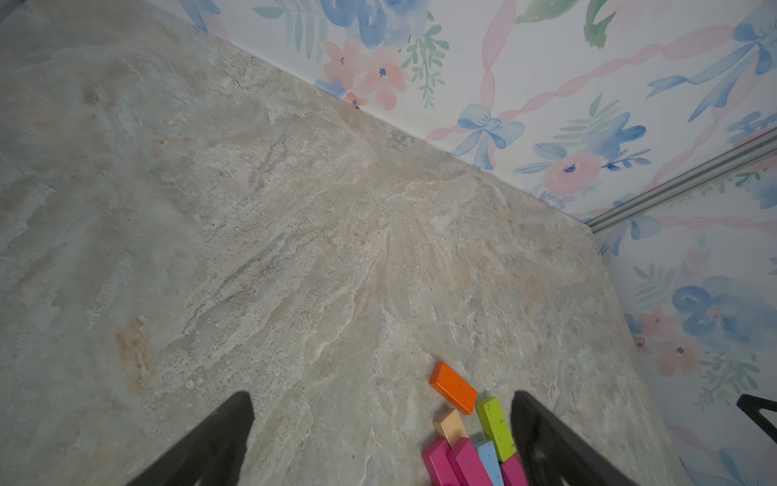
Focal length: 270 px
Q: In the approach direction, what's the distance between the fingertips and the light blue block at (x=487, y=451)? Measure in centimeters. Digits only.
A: 12.6
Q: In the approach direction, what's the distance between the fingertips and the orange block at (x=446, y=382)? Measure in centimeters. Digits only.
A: 16.7
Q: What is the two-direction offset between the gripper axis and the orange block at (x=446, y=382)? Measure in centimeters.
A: right 7.9 / down 20.1
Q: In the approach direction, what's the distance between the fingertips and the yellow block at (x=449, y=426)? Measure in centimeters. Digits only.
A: 13.1
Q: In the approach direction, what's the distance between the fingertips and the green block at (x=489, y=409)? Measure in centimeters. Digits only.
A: 16.3
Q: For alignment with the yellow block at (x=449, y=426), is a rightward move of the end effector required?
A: Yes
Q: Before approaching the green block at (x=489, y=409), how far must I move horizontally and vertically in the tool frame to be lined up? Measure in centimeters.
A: right 13.9 / down 24.5
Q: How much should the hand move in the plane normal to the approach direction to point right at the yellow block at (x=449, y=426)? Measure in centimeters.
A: right 7.7 / down 22.6
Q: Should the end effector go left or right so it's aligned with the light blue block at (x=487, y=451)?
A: right
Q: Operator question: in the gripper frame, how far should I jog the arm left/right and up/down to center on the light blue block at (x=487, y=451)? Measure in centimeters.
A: right 12.6 / down 26.4
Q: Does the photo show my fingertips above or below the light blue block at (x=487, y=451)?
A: Above
